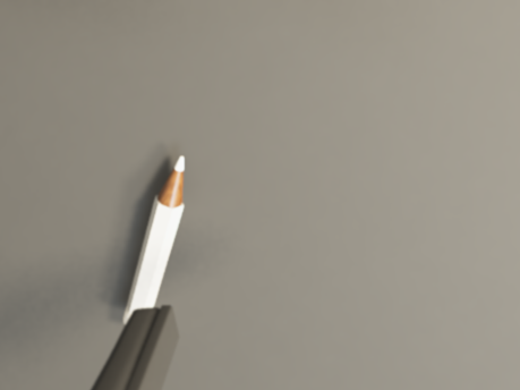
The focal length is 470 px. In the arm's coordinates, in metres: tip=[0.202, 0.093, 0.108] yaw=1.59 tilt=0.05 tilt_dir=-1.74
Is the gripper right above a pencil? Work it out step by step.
Pencil: at (158, 242)
Where the gripper would land: (363, 147)
Error right in the picture ≈ -0.077 m
Error up in the picture ≈ -0.036 m
Picture right, in the arm's axes = (cos(yaw), sin(yaw)) = (cos(1.59), sin(1.59)) = (-0.019, 1.000)
Picture up, in the arm's axes = (-sin(yaw), cos(yaw)) = (-1.000, -0.019)
Move = error right × picture right + error up × picture up = -0.077 × (-0.019, 1.000) + (-0.036) × (-1.000, -0.019) = (0.037, -0.076) m
New position = tip + move = (0.202, 0.093) + (0.037, -0.076) = (0.239, 0.017) m
Length of the move = √(0.037² + (-0.076)²) = 0.085 m
Lined up (within 0.02 m)? 0.085 ≥ 0.02, so no
